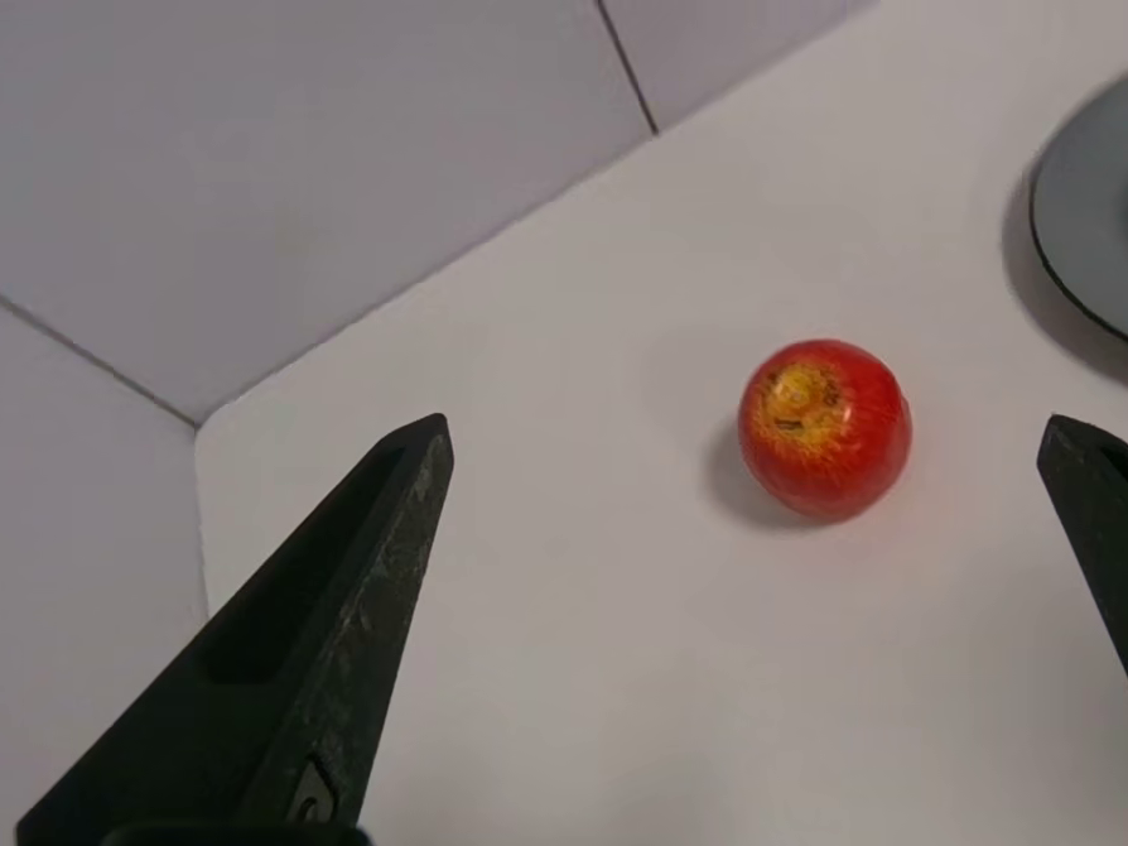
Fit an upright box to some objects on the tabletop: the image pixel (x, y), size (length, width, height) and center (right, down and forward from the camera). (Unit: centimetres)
- red apple: [825, 427], [7.0, 6.3, 7.1], [12.1, 1.2, 36.1] cm

